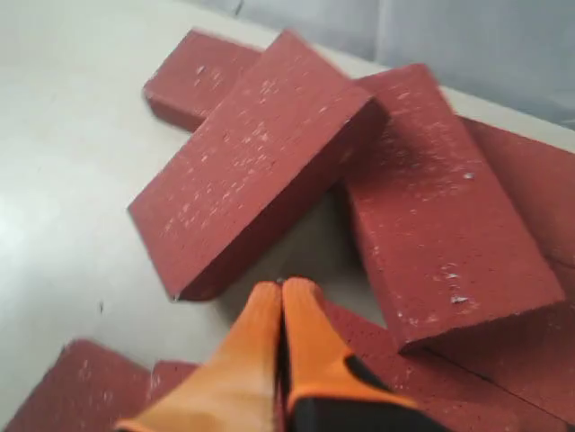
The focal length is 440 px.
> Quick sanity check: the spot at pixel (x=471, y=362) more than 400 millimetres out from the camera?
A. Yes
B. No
B
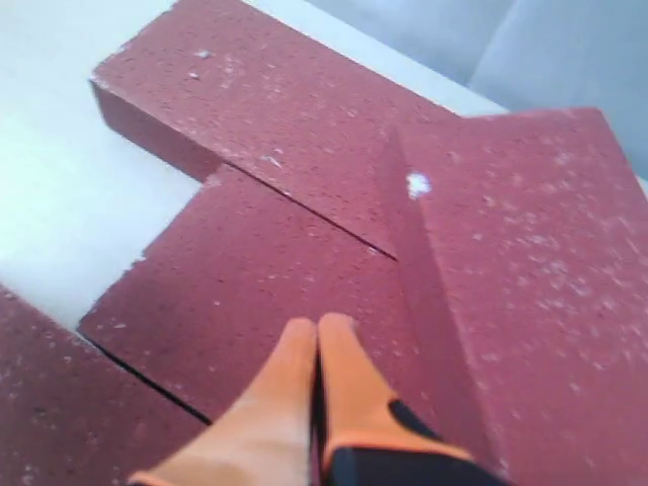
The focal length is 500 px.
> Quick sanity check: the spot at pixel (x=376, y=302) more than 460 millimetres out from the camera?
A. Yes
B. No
B
